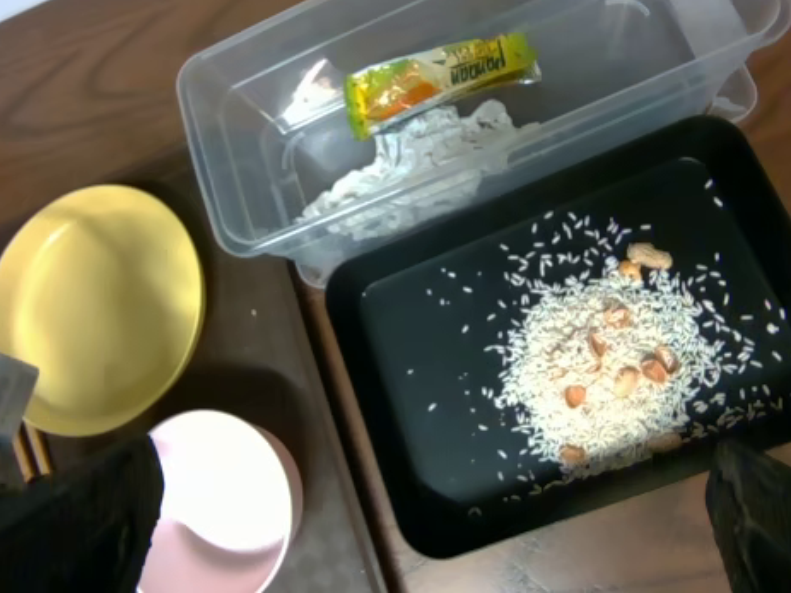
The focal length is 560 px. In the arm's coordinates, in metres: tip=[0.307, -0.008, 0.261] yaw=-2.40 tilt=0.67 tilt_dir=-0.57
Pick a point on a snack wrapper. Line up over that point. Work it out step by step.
Snack wrapper: at (400, 88)
Spot straight below the gripper: (513, 425)
Offset right in the picture ≈ -0.069 m
Offset up in the picture ≈ 0.223 m
Picture right, in the arm's axes = (cos(yaw), sin(yaw)) = (cos(-2.40), sin(-2.40)) = (-0.737, -0.675)
Picture up, in the arm's axes = (-sin(yaw), cos(yaw)) = (0.675, -0.737)
Move = offset right · picture right + offset up · picture up = -0.069 · (-0.737, -0.675) + 0.223 · (0.675, -0.737) = (0.201, -0.118) m
New position = tip + move = (0.307, -0.008) + (0.201, -0.118) = (0.508, -0.126) m
Length of the move = √(0.201² + (-0.118)²) = 0.233 m
Already lined up (within 0.02 m)? 0.233 ≥ 0.02, so no
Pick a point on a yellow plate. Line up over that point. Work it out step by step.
Yellow plate: at (96, 291)
Spot straight below the gripper: (513, 425)
Offset right in the picture ≈ -0.316 m
Offset up in the picture ≈ 0.095 m
Picture right, in the arm's axes = (cos(yaw), sin(yaw)) = (cos(-2.40), sin(-2.40)) = (-0.737, -0.675)
Picture up, in the arm's axes = (-sin(yaw), cos(yaw)) = (0.675, -0.737)
Move = offset right · picture right + offset up · picture up = -0.316 · (-0.737, -0.675) + 0.095 · (0.675, -0.737) = (0.297, 0.143) m
New position = tip + move = (0.307, -0.008) + (0.297, 0.143) = (0.604, 0.135) m
Length of the move = √(0.297² + 0.143²) = 0.330 m
Already lined up (within 0.02 m)? 0.330 ≥ 0.02, so no
